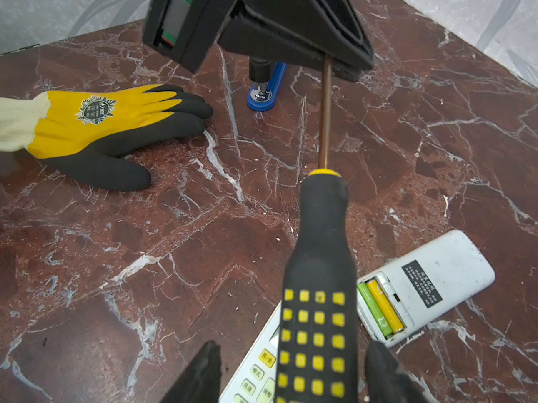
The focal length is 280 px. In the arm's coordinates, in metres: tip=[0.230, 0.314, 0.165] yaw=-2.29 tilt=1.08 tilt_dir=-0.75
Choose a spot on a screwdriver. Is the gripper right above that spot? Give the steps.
Screwdriver: at (318, 346)
Going straight down, the gripper lands at: (286, 354)
Gap right in the picture: about 0.009 m
Gap up in the picture: about 0.001 m
Picture right, in the arm's axes = (cos(yaw), sin(yaw)) = (cos(-2.29), sin(-2.29)) = (-0.659, -0.752)
Picture up, in the arm's axes = (-sin(yaw), cos(yaw)) = (0.752, -0.659)
Move = gap right * picture right + gap up * picture up = 0.009 * (-0.659, -0.752) + 0.001 * (0.752, -0.659) = (-0.005, -0.007) m
Target = tip + move = (0.230, 0.314) + (-0.005, -0.007) = (0.225, 0.307) m
Distance to move = sqrt((-0.005)^2 + (-0.007)^2) = 0.009 m
Lined up (within 0.02 m)? 0.009 < 0.02, so yes
